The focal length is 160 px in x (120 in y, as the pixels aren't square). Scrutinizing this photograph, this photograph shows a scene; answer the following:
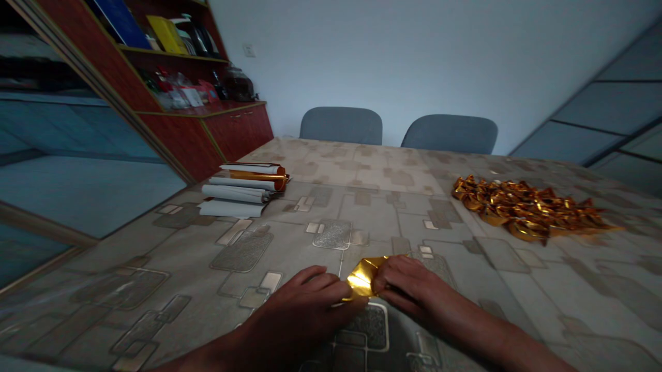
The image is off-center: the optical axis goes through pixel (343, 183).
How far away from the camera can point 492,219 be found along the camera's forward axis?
34.5 cm

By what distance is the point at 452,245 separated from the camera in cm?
30.3

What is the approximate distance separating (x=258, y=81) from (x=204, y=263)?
222.2cm

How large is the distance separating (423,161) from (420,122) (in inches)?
10.59

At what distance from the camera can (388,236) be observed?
0.31 m

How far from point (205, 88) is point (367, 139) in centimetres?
144.6

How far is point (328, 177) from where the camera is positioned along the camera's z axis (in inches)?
19.15

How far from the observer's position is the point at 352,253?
27.8 cm

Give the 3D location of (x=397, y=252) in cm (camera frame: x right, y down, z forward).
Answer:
(9.3, 15.9, 28.2)

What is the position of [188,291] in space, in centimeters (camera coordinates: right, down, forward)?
(-20.7, 19.2, 21.7)

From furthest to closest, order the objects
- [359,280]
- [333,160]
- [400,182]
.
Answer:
1. [333,160]
2. [400,182]
3. [359,280]

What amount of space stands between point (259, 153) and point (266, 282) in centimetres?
54.2

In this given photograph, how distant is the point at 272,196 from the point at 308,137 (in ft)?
1.68

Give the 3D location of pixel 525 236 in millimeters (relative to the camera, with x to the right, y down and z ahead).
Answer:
(361, 138, 323)

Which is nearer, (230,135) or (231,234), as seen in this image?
(231,234)

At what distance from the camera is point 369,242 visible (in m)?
0.29

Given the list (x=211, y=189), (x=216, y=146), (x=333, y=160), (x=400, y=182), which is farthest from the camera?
(x=216, y=146)

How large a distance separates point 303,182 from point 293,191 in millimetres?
55

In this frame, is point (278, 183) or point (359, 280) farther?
point (278, 183)

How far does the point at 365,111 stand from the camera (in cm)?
78.0

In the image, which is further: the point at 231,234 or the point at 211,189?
the point at 211,189

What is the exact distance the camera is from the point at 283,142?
713 mm

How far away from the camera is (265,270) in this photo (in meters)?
0.25
